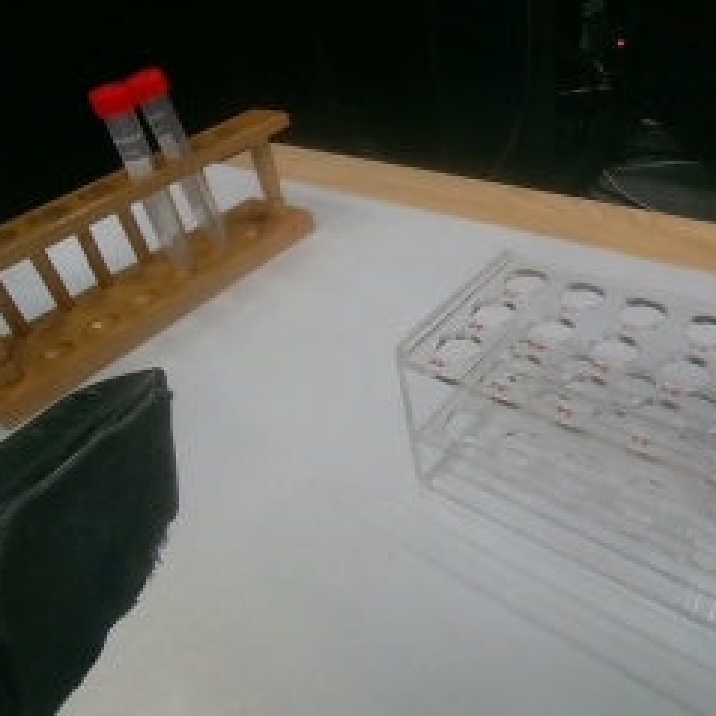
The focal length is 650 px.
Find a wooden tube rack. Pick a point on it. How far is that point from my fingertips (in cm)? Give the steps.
Where the fingertips would meet: at (473, 394), depth: about 11.2 cm
Wooden tube rack: at (25, 365), depth: about 35.9 cm
Forward = object depth - fingertip depth = 35.9 - 11.2 = 24.7 cm
Right of the fingertips: about -23.0 cm
Down from the fingertips: about -0.2 cm
Straight-line distance = sqrt(forward^2 + right^2 + down^2) = sqrt(24.7^2 + (-23.0)^2 + (-0.2)^2) = 33.8 cm
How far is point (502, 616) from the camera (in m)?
0.224
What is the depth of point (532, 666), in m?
0.209
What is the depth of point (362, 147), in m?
1.713
